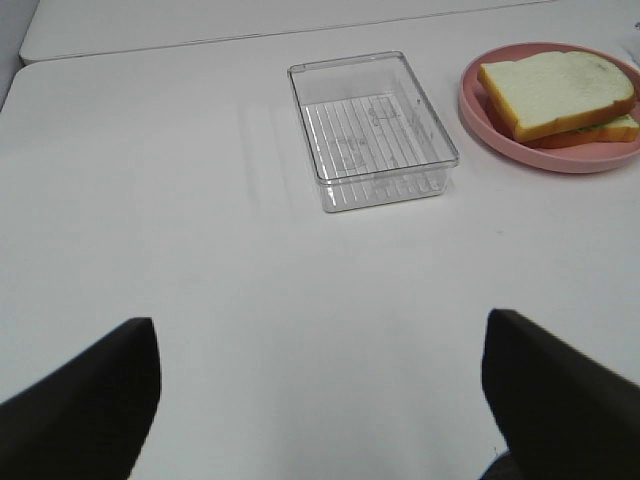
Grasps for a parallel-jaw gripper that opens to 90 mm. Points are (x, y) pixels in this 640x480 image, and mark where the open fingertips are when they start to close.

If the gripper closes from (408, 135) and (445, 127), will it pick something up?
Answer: Yes

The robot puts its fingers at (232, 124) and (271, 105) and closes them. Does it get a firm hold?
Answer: No

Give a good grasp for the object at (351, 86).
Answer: [[283, 150], [324, 138]]

